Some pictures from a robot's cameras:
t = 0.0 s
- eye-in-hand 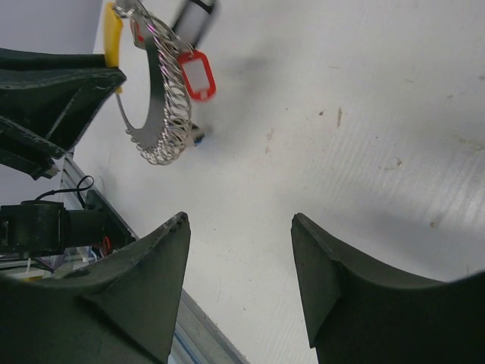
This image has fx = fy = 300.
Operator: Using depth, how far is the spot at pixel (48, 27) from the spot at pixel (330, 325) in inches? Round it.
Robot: Around 31 inches.
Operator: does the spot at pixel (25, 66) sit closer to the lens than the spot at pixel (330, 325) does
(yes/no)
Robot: No.
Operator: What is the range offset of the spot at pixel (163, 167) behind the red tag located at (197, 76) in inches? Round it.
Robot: Around 8 inches.
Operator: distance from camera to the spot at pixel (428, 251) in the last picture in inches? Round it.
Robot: Around 7 inches.
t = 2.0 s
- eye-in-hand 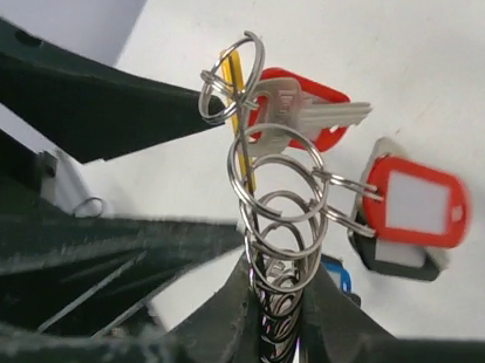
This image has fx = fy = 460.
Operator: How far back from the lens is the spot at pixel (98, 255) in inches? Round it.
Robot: Around 6 inches.
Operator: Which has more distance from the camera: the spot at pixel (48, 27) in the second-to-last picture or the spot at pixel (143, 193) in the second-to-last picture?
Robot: The spot at pixel (48, 27) in the second-to-last picture.
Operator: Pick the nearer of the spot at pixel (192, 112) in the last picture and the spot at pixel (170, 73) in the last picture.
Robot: The spot at pixel (192, 112) in the last picture.
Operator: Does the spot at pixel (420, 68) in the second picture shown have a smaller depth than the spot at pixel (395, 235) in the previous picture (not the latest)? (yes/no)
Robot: No.
